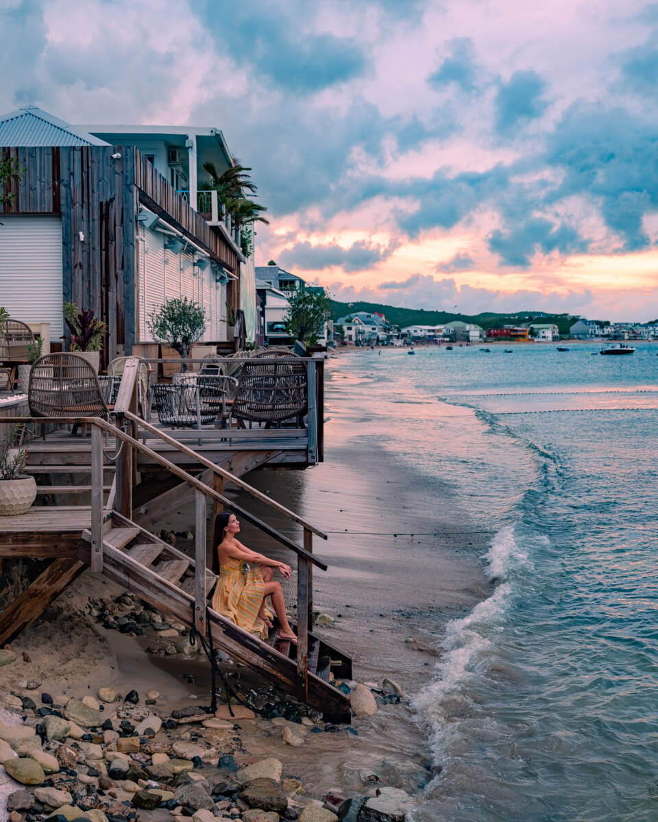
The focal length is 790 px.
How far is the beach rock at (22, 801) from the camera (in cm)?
429.7
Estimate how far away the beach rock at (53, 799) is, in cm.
437.9
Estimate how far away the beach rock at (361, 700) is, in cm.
646.1
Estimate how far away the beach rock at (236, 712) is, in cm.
602.3
